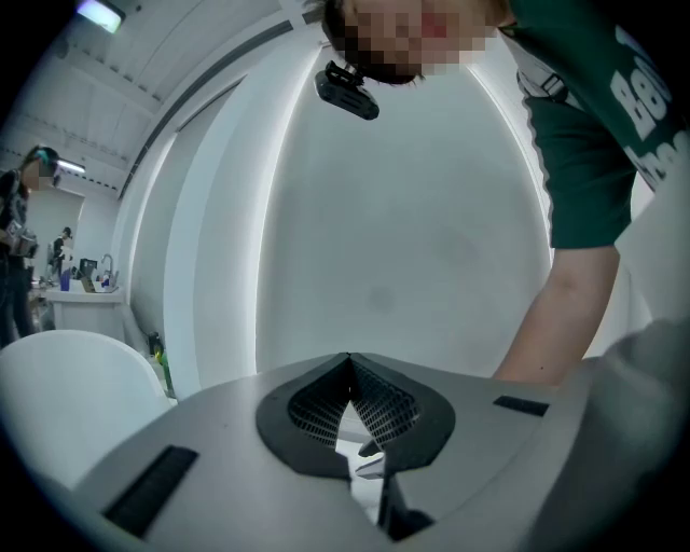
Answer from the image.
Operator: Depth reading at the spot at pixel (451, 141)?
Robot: 311 mm
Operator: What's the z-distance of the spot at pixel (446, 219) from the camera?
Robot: 306 mm
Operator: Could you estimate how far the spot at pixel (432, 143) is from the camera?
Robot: 323 mm
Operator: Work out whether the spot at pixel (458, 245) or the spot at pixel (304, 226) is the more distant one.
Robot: the spot at pixel (304, 226)
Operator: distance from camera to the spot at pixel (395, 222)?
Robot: 333 mm
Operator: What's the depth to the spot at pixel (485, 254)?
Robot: 280 mm
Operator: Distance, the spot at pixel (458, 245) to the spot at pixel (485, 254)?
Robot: 65 mm
